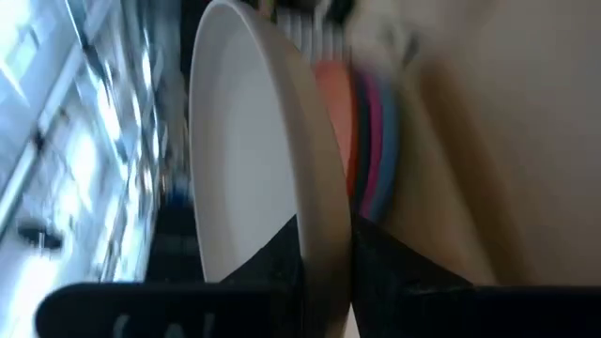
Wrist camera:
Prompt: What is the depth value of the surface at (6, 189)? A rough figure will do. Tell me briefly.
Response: Close to 2.3 m.

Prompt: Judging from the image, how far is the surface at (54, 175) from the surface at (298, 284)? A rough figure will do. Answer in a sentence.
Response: I get 3.4 m.

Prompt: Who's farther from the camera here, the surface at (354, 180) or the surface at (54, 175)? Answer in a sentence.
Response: The surface at (54, 175) is further.

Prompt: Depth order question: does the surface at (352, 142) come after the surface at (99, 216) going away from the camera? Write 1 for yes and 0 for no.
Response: 0

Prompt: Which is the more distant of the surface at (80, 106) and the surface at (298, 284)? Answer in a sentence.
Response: I think the surface at (80, 106).

